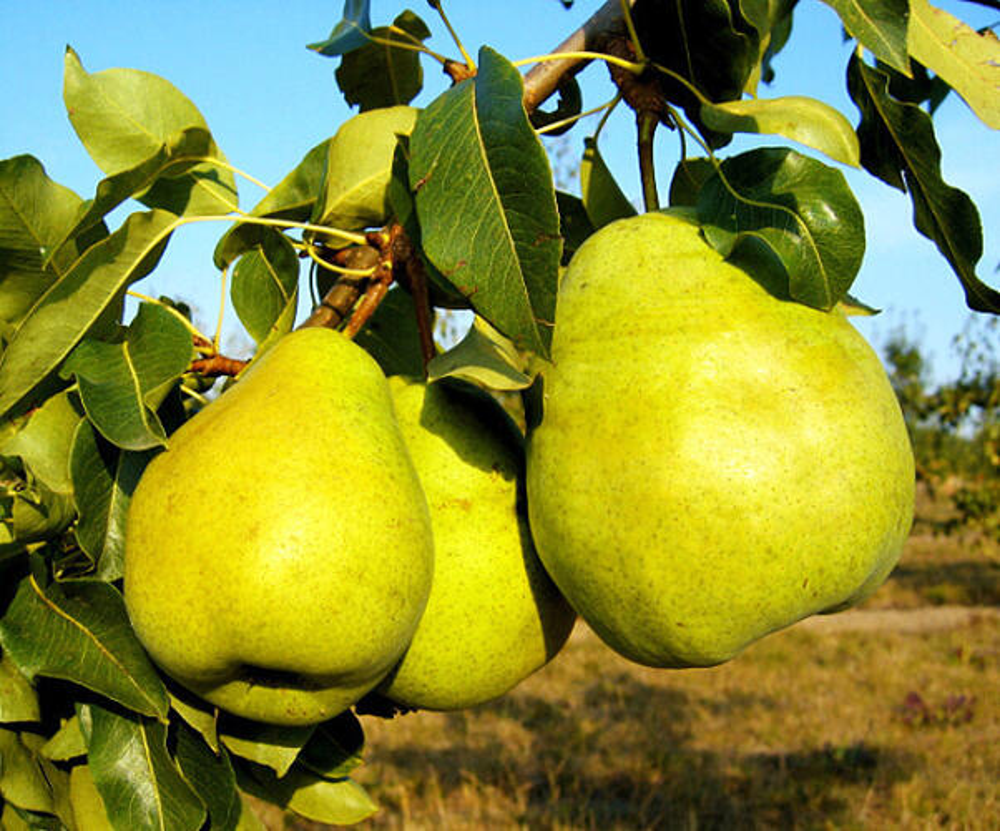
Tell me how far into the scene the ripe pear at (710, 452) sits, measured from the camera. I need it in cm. 30.9 centimeters
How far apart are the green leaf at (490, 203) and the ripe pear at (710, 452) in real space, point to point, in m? 0.069 meters
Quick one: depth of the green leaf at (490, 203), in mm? 310 millimeters
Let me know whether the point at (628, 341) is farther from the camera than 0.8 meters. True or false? false
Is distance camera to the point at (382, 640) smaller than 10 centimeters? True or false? false
